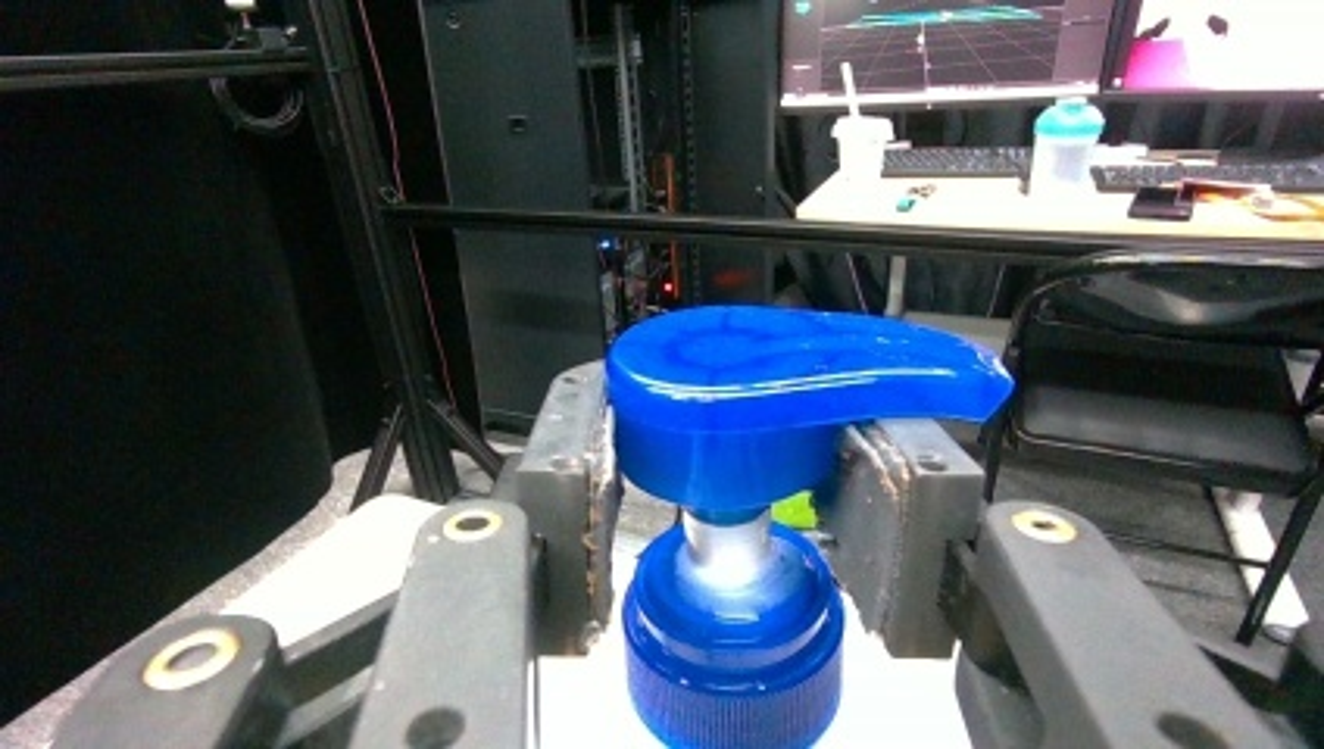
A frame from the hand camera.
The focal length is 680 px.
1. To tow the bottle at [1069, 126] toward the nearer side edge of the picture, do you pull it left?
No
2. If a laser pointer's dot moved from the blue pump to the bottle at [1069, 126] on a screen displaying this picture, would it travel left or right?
Right
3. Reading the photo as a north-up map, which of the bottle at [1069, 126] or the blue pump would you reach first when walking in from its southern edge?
The blue pump
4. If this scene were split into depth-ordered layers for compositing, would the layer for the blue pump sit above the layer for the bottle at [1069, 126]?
Yes
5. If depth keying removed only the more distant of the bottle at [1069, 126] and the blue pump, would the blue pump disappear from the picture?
No
